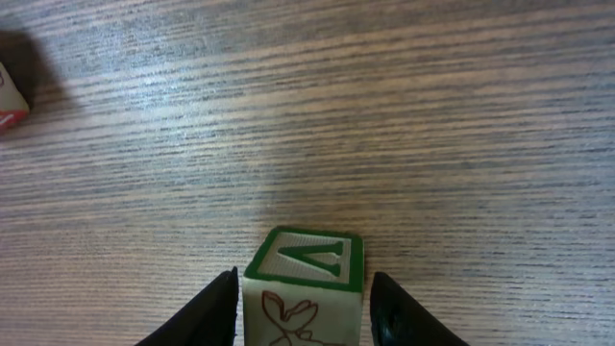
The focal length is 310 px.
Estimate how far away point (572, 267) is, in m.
0.090
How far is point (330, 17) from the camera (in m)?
0.085
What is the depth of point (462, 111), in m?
0.085
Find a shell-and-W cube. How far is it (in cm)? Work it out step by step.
Pixel: (304, 272)
Edges: (243, 286), (362, 286)
Size in pixels = 362 - 243 = 119 px
Physical size ≈ 3.0 cm
Distance from the camera = focal length × physical size / size in pixels = 310 × 3.0 / 119 = 7.8 cm
